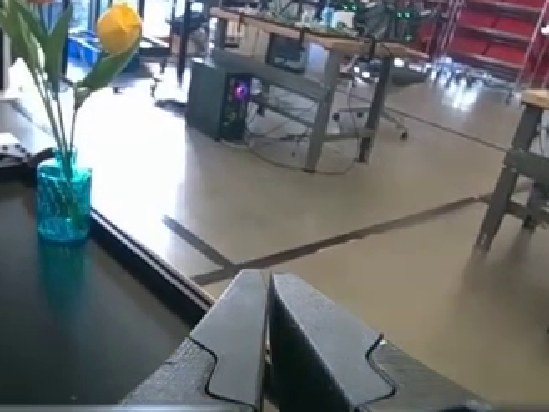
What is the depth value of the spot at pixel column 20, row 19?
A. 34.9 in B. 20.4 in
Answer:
B
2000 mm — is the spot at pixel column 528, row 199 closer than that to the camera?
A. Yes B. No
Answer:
B
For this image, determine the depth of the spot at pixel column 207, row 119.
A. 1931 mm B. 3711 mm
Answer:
B
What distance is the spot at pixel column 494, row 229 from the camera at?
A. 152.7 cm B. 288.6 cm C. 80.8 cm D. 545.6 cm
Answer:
B
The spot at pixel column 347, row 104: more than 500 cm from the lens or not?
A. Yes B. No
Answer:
B
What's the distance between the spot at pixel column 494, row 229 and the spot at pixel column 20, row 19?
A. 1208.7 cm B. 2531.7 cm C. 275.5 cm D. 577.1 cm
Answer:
C
